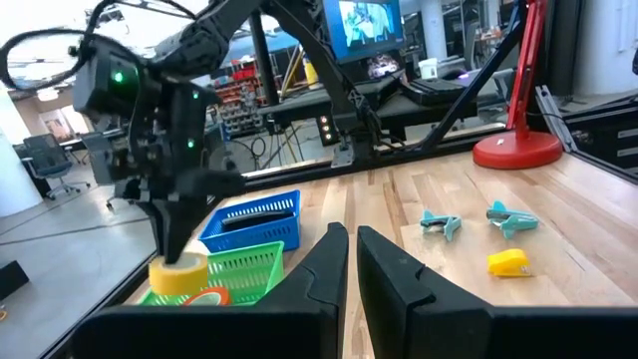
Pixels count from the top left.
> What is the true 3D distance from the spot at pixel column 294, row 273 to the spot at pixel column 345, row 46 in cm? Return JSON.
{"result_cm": 112.2}
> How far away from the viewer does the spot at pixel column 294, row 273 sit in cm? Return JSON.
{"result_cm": 7.2}
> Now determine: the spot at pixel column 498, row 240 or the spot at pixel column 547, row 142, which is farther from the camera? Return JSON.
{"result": "spot at pixel column 547, row 142"}
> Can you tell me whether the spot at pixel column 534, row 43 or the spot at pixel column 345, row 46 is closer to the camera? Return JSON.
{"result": "spot at pixel column 534, row 43"}
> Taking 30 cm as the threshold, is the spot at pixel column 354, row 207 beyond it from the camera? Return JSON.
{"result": true}
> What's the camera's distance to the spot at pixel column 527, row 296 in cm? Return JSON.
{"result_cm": 29.6}
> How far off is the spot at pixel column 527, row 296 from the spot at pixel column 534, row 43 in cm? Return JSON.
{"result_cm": 48.7}
